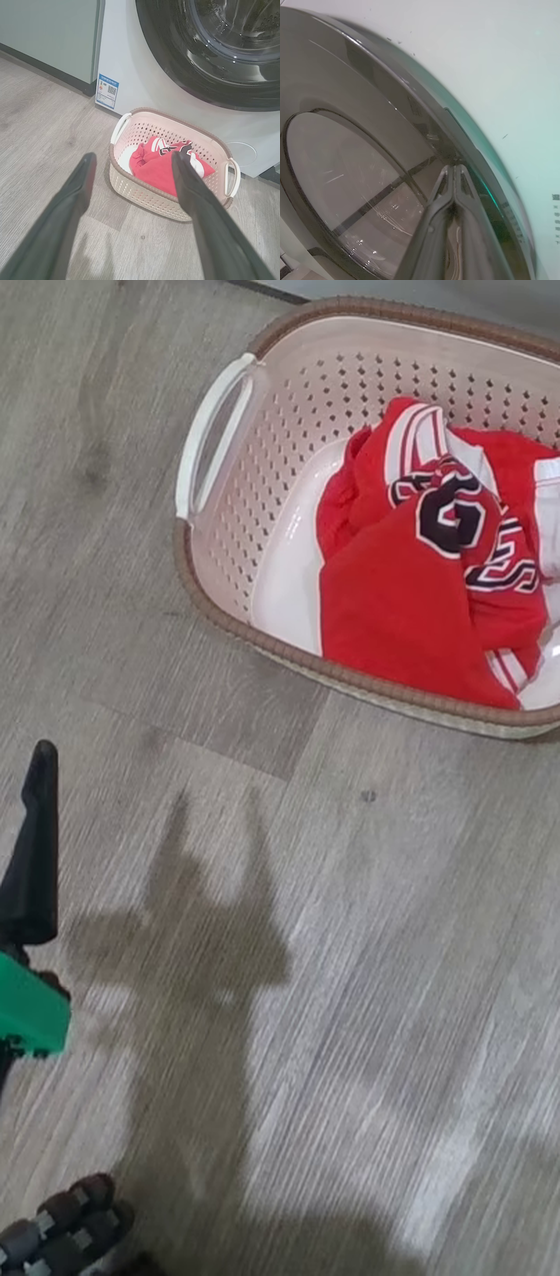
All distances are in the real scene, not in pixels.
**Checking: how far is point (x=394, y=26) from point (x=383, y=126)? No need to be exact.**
roughly 0.07 m

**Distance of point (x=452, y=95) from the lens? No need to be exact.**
Estimated at 0.14 m.

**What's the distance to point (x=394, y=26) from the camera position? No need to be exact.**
Maybe 0.15 m.

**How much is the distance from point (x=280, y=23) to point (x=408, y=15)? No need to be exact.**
About 0.09 m apart.

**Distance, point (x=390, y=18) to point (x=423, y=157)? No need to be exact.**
roughly 0.10 m

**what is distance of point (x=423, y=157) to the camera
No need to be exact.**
Somewhere near 0.13 m.

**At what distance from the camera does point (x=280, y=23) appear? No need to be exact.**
Roughly 0.15 m.

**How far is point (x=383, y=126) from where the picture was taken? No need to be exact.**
0.14 m from the camera.

